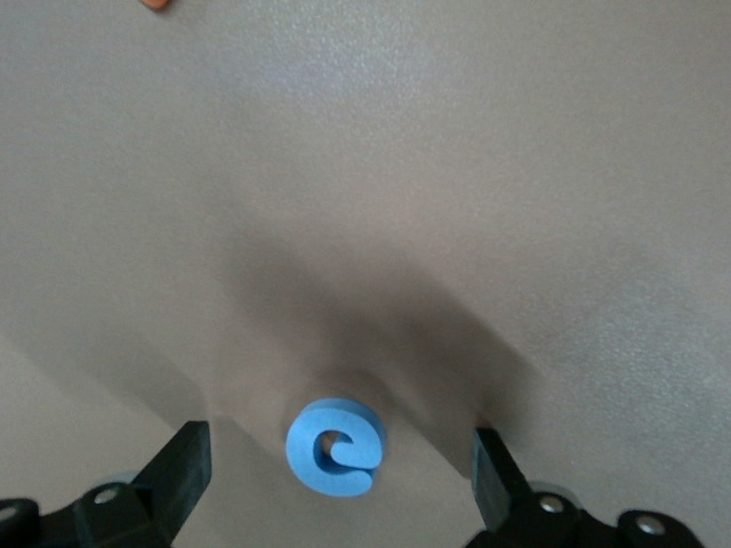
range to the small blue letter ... 5.7 in
